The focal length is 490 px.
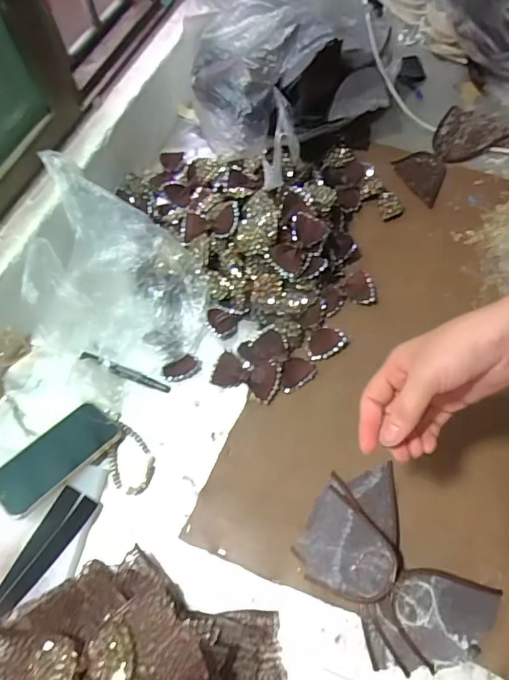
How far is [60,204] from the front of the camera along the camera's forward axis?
0.711m

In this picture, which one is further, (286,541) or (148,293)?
(148,293)

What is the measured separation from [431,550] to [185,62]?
2.696 ft

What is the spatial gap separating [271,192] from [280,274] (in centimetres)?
13.9

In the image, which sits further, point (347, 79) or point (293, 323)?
point (347, 79)

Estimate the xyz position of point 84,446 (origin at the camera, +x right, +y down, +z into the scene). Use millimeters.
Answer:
(-219, 137, 638)

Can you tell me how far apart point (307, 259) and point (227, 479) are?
0.313 metres

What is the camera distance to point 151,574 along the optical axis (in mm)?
560

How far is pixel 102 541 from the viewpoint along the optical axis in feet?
1.953

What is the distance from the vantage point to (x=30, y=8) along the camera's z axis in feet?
2.068

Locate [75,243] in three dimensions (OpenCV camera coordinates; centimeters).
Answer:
(-25.3, -13.7, 70.1)

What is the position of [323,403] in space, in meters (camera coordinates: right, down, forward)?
(0.091, 0.084, 0.650)

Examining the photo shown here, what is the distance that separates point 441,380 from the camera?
0.355 metres

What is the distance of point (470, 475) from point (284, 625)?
27.7cm

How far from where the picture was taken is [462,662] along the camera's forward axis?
0.510 m

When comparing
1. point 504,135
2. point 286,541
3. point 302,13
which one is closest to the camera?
point 286,541

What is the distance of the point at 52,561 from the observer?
0.571 meters

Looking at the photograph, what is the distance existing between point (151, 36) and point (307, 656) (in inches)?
37.55

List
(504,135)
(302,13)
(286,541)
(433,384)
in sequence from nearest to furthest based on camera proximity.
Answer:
(433,384)
(286,541)
(302,13)
(504,135)

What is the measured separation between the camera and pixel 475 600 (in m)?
0.526

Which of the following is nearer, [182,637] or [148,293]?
[182,637]

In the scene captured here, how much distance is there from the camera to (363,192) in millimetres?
810

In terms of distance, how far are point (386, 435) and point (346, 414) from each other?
26.9 centimetres
